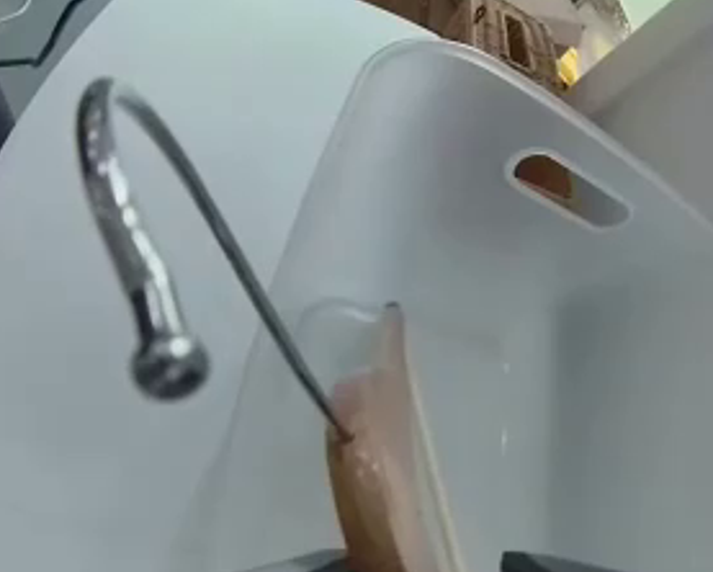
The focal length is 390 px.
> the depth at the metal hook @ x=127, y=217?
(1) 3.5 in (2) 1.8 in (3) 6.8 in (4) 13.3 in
4
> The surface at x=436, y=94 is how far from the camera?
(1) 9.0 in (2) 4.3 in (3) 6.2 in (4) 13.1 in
3
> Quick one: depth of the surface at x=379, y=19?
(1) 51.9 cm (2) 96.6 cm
1
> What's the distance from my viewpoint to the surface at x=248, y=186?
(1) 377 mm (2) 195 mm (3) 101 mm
1
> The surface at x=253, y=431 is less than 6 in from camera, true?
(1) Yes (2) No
2
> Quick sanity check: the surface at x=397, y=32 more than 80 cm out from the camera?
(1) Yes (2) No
2
